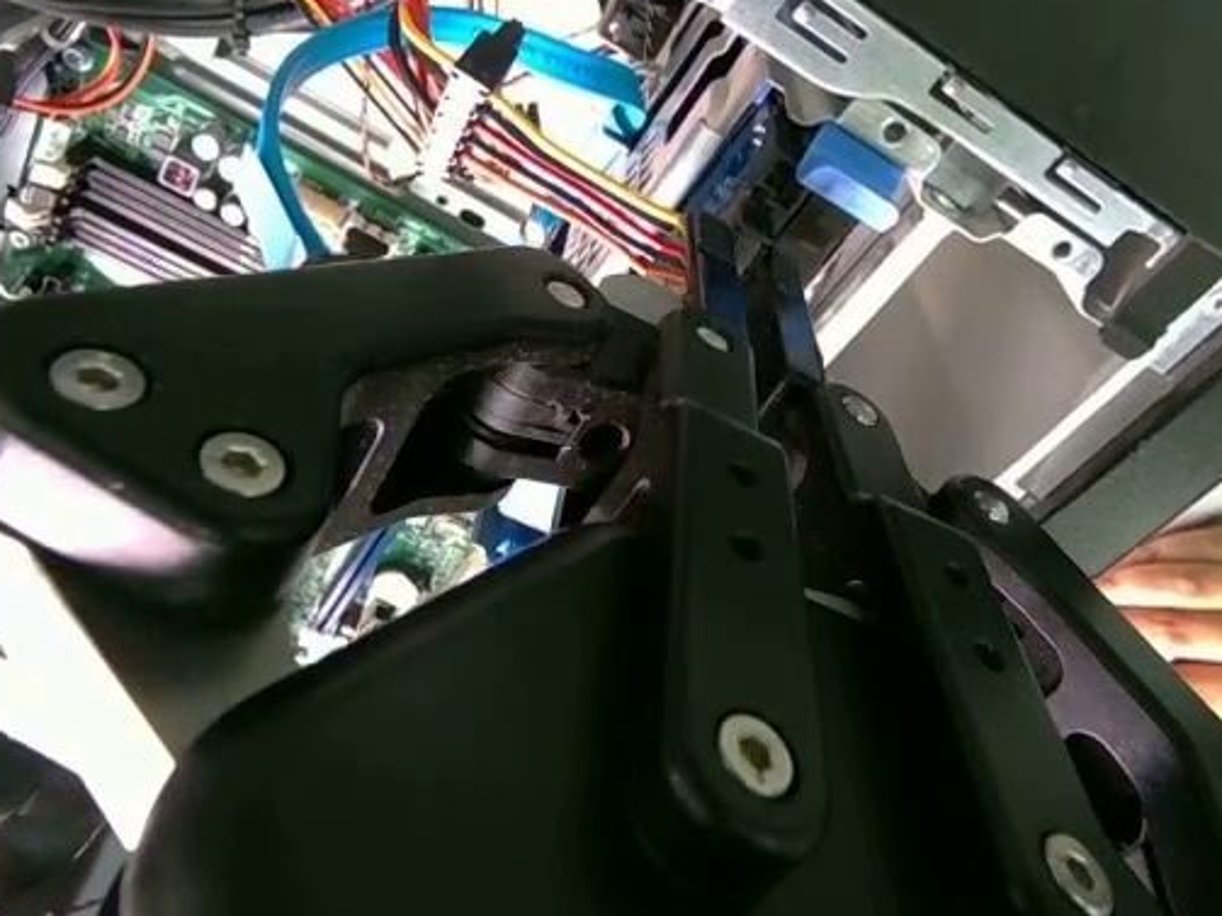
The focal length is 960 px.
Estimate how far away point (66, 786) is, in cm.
34.0
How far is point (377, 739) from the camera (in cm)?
6.1
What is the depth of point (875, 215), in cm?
15.2
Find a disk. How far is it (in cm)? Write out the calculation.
Location: (824, 171)
Edges: (806, 145), (898, 209)
Apparent size = √((898 − 806)² + (209 − 145)²) = 112 px
Actual size ≈ 1.7 cm
Depth = focal length × actual size / apparent size = 960 × 1.7 / 112 = 14.6 cm
